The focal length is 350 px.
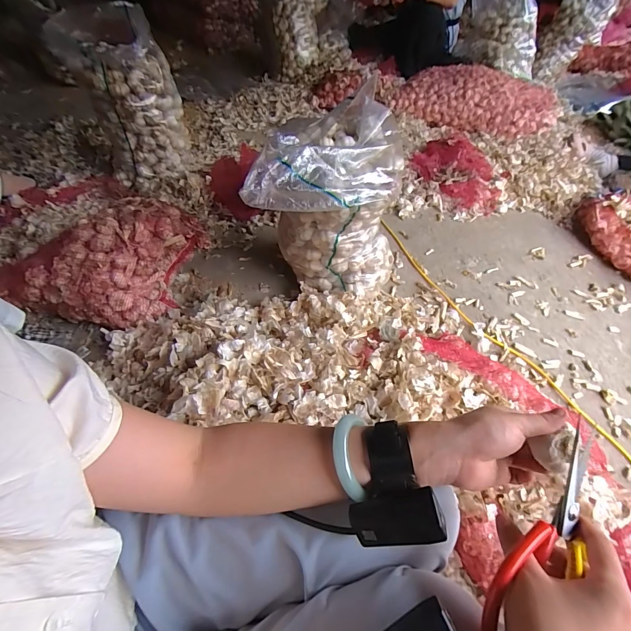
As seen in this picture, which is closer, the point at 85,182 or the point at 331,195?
the point at 331,195

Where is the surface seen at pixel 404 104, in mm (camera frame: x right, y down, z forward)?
(449, -1069, 1761)

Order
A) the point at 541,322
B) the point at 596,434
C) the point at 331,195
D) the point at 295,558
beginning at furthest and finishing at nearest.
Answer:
the point at 541,322
the point at 596,434
the point at 331,195
the point at 295,558

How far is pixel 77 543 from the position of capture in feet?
0.793

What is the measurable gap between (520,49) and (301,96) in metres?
1.340

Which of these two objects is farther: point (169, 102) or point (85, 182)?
point (85, 182)

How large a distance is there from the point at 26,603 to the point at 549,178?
74.49 inches

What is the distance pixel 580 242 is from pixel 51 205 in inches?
71.70

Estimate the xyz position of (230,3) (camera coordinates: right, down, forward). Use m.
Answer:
(-0.501, -1.849, 2.061)

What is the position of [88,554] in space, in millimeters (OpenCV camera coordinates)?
(-158, 167, 243)

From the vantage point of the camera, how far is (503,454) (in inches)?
11.29

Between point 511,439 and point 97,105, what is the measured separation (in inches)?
54.43

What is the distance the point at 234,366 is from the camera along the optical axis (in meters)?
0.759

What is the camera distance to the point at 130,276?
84.7 cm

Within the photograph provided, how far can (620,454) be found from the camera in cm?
80.6

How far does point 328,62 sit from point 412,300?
1.573 m

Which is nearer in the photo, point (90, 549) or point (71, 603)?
point (71, 603)

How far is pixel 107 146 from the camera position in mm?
1396

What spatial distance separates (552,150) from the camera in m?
1.567

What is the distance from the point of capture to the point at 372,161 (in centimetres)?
72.3

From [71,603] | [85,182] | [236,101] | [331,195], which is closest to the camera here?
[71,603]

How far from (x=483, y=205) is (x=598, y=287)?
19.78 inches

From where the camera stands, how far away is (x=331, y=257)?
877mm
